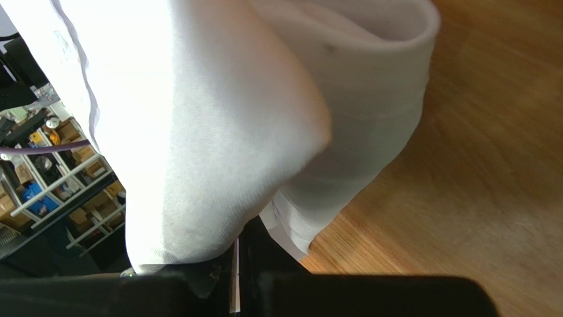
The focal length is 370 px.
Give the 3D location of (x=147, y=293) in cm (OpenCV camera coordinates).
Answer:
(-1.2, 1.2, 3.2)

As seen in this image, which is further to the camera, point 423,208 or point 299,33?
point 423,208

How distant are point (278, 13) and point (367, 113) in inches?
0.96

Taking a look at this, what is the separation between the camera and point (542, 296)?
91mm

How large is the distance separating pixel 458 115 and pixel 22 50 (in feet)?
1.625

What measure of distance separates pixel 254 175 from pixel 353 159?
0.090 ft

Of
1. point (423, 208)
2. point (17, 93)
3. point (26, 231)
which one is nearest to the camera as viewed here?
point (423, 208)

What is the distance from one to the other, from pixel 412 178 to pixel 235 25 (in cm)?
6.3

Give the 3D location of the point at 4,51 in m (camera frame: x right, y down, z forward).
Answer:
(-0.334, -0.130, 0.416)

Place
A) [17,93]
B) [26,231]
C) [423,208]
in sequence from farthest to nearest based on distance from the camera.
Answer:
[26,231] → [17,93] → [423,208]

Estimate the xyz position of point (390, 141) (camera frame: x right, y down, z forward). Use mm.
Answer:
(22, -3, 80)

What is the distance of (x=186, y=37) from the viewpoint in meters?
0.060

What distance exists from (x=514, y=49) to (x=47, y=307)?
7.0cm

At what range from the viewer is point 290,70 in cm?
6.1

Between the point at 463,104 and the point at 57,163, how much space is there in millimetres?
4966

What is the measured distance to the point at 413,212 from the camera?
0.110 metres

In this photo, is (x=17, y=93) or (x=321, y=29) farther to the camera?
(x=17, y=93)

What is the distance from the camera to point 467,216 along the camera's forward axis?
9.3 cm

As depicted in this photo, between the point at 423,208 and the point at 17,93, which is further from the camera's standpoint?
the point at 17,93

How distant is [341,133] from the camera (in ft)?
0.255

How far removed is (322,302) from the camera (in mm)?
33

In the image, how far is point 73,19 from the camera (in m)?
0.129

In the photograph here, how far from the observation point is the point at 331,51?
0.063 m
